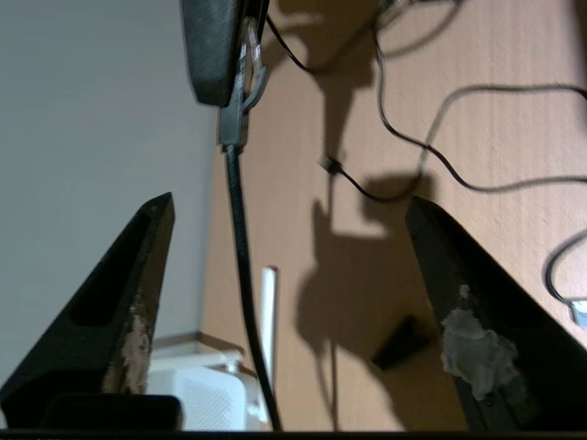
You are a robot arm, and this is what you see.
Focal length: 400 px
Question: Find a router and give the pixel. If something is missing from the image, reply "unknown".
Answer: (198,390)

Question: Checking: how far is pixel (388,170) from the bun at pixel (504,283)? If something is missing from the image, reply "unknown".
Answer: unknown

